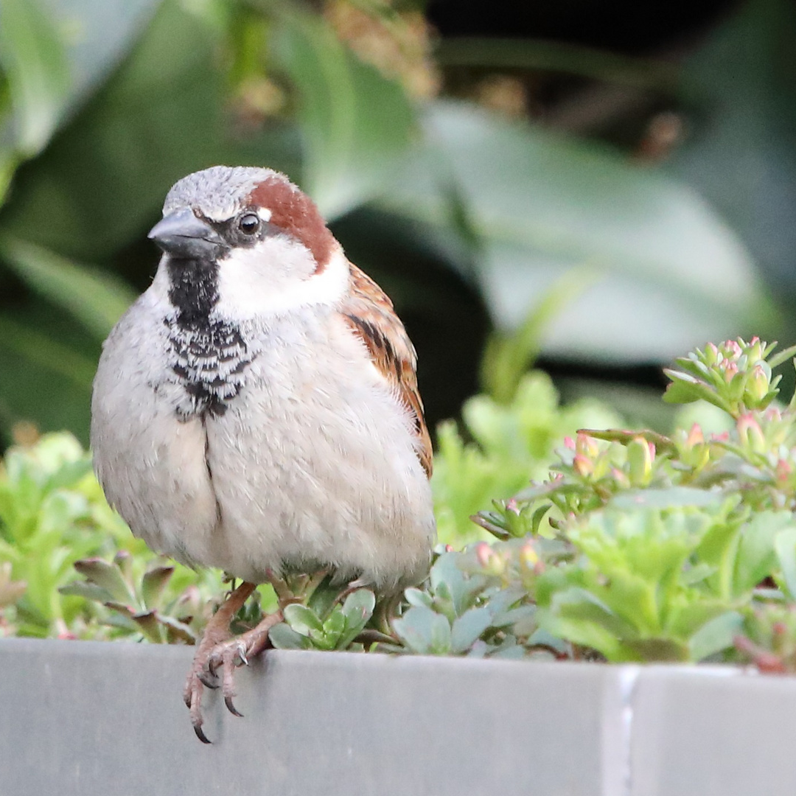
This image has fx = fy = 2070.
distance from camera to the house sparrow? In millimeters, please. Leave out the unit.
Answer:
315
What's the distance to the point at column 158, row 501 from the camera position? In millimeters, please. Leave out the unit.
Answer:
317
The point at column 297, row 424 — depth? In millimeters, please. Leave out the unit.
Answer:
314
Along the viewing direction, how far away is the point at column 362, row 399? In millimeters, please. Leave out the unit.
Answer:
323
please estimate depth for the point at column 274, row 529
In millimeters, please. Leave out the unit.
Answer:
314
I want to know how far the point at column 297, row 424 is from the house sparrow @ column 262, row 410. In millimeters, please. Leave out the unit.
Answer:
6
